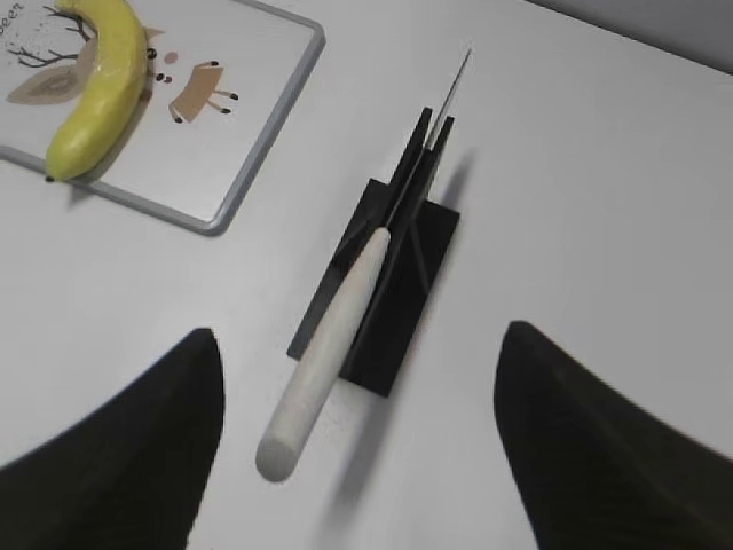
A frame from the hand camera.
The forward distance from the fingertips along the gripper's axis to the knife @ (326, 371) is 0.11m.
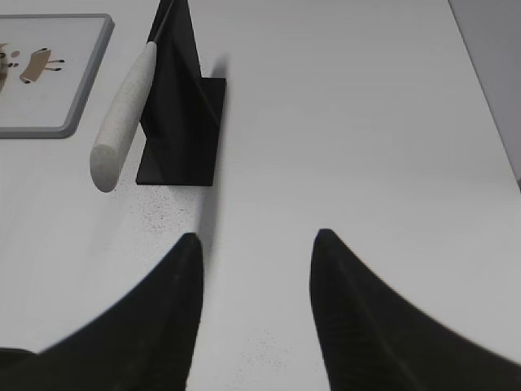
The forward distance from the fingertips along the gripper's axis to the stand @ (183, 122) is 0.29m.
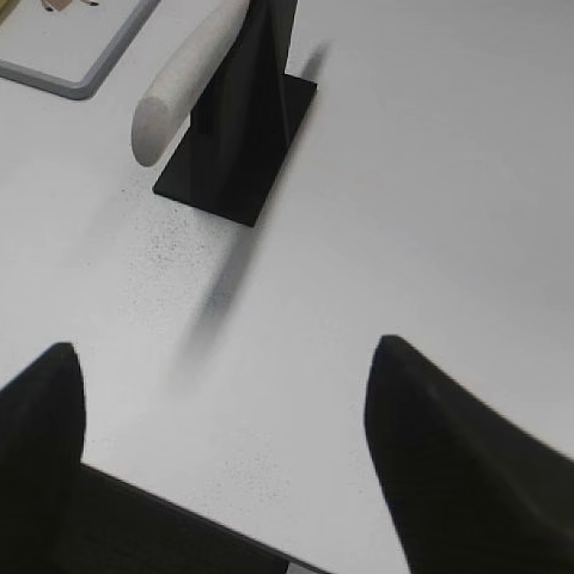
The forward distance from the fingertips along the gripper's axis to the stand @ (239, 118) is 0.29m.
